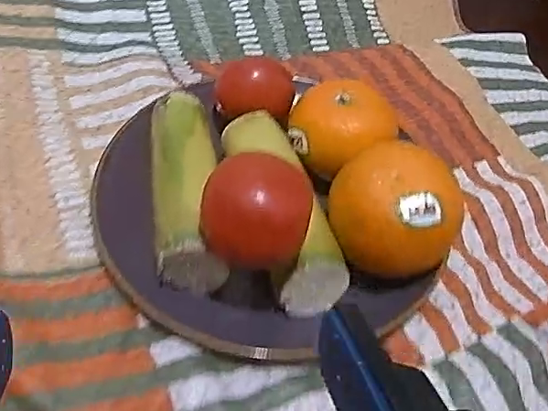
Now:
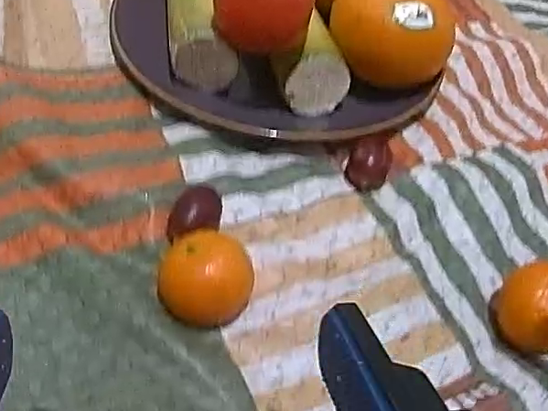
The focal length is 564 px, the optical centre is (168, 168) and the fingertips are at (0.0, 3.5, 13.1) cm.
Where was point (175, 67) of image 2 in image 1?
[162, 272]
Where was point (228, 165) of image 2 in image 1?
[220, 388]
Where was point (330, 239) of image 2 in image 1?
out of view
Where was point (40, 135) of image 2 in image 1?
[22, 365]
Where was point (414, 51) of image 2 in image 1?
[420, 246]
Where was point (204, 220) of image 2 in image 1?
out of view
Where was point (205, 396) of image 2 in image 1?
out of view
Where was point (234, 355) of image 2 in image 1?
out of view
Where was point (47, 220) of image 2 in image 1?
out of view
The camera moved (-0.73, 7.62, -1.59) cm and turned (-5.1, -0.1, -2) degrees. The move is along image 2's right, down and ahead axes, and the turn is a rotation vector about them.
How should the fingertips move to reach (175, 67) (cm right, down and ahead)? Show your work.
In image 1: (162, 272)
Lens distortion: small
Corrected for the turn = (162, 272) rotated by (5.1, 0.1, 2) degrees = (160, 221)
Parallax in y = 221 − 67 = 154 px
Pixels from centre = 221 − 168 = 53 px
Depth = (focal length × move down − pixels from centre × move ahead) / parallax = (564 × 7.62 − 53 × (-1.59)) / 154 = (4297.68 − (-84.27)) / 154 = 4381.95 / 154 = 28.5 cm
Right of the camera = (x − centre x) × depth / focal length = (175 − 168) × 28.5 / 564 = 0.4 cm
Down from the camera = (y − centre y) × depth / focal length = (67 − 168) × 28.5 / 564 = -5.1 cm
Offset = (right, down, depth) − fingertips = (0.4, -5.1, 28.5) − (0.0, 3.5, 13.1) = (0.4, -8.6, 15.4) cm
Is that point where the fingertips would close? no
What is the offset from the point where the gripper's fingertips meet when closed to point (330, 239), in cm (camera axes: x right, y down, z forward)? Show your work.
In image 1: out of view, so can't triangulate
Depth by eye ≈ 22.8 cm
Right of the camera ≈ 6.8 cm
Down from the camera ≈ 3.0 cm
Offset = (right, down, depth) − fingertips = (6.8, 3.0, 22.8) − (0.0, 3.5, 13.1) = (6.8, -0.5, 9.7) cm
Is that point where the fingertips would close? no
